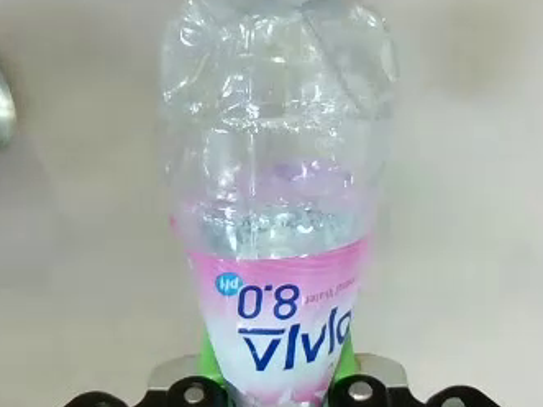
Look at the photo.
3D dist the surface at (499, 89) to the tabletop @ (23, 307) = 0.187 m.
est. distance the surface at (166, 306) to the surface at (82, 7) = 0.107 m.
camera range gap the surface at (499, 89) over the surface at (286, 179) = 0.089 m.
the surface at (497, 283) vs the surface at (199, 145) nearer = The surface at (199, 145).
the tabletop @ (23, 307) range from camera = 0.208 m.
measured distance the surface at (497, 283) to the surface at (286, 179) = 0.147 m.
